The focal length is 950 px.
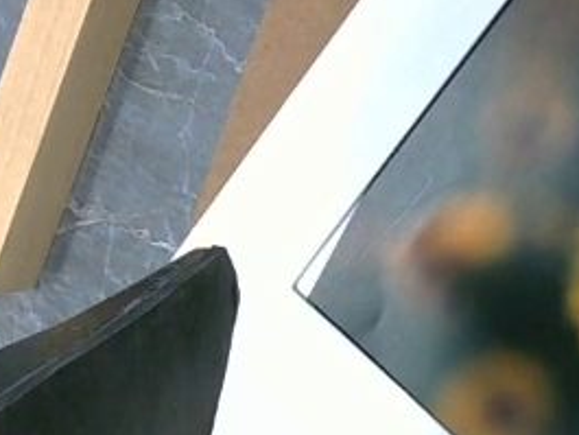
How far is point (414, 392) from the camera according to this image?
7.56 inches

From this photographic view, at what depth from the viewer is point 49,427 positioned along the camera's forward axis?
0.097m

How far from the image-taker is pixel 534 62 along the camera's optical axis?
0.176 metres

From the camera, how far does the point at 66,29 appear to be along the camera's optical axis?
0.698 ft

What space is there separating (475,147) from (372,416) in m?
0.059

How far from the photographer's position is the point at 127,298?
0.124 m

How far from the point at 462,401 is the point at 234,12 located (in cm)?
9.5

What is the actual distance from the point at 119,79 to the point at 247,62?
0.034 meters

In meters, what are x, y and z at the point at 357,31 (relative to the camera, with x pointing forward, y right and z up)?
(0.192, 0.014, 0.038)

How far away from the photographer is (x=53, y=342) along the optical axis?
4.36 inches

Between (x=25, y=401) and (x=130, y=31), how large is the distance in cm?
14.2

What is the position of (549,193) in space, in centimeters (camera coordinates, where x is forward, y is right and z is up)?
(17.6, 5.0, 0.4)

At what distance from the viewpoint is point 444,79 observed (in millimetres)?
184

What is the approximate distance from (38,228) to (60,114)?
0.091 ft

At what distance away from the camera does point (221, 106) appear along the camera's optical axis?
0.212 m

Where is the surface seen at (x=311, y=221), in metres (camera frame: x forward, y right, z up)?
(0.200, 0.005, -0.001)

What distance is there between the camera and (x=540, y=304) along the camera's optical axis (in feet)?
0.585

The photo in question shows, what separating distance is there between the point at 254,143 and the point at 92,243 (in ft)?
0.156
